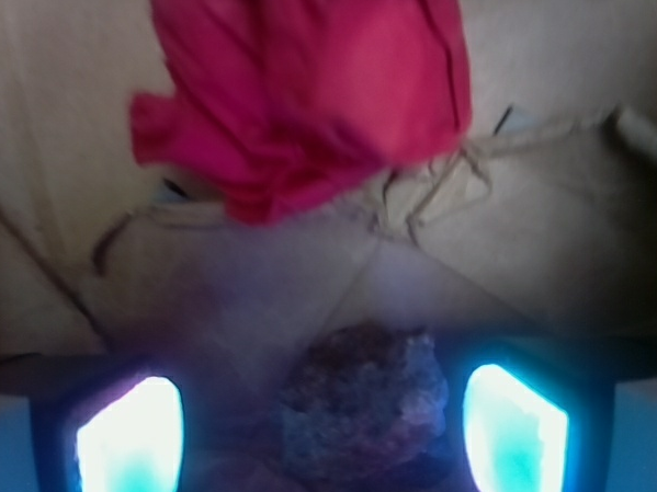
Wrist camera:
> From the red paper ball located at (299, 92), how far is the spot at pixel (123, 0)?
6.2cm
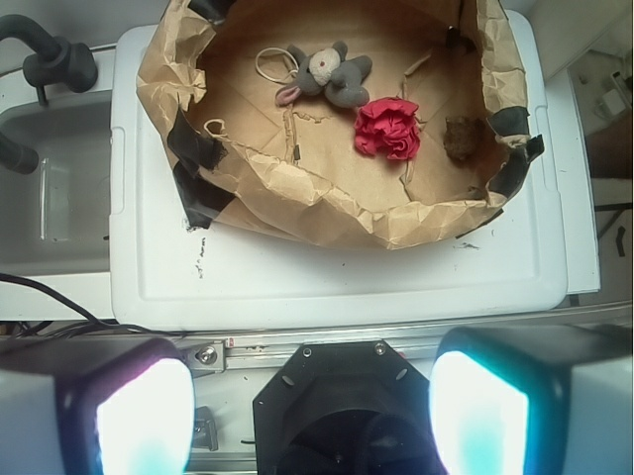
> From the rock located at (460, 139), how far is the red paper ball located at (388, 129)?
6.5cm
